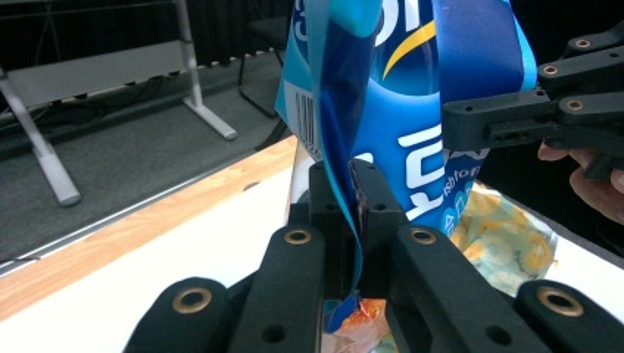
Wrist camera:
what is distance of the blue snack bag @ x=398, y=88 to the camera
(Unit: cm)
9.6 centimeters
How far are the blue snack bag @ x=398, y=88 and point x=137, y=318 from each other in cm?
36.7 centimeters
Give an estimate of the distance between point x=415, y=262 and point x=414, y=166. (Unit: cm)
4.9 centimeters
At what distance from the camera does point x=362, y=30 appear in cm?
6.5 centimeters
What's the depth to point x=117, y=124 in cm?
170.7 centimeters
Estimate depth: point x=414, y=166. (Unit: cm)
10.6 centimeters
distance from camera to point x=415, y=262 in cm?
6.4 centimeters
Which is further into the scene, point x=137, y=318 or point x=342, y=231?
Point x=137, y=318
